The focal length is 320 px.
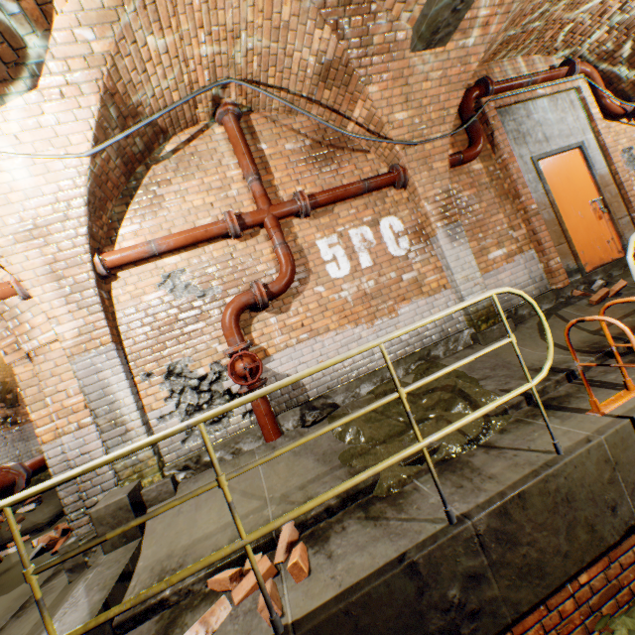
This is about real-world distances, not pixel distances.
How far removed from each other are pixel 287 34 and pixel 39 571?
4.92 meters

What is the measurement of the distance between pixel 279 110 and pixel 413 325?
13.3 feet

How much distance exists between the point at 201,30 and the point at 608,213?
6924mm

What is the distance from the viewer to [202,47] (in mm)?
3377

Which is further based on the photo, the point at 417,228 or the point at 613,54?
the point at 613,54

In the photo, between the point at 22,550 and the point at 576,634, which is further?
the point at 576,634

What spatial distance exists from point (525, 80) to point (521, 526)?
22.5 ft

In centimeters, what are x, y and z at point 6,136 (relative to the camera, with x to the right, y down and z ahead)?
(-287, -167, 293)

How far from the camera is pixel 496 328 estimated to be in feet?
15.3

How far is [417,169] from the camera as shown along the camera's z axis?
4.66 metres

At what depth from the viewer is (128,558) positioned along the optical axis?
2.82 meters

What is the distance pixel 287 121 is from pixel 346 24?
146 cm

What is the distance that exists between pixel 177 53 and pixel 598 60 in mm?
7403

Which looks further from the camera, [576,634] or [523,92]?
[523,92]

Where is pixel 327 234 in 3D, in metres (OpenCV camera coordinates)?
(0.15, -1.20, 4.58)

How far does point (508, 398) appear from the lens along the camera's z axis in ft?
7.60

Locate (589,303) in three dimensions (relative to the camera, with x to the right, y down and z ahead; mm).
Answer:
(4209, -222, 4906)

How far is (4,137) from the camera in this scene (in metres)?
2.93

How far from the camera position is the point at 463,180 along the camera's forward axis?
5.20m

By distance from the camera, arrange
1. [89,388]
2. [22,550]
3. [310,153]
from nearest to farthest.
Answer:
[22,550] → [89,388] → [310,153]

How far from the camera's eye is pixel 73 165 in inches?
128

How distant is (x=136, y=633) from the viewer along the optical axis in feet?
7.45

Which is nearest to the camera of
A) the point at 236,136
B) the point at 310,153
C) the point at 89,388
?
the point at 89,388
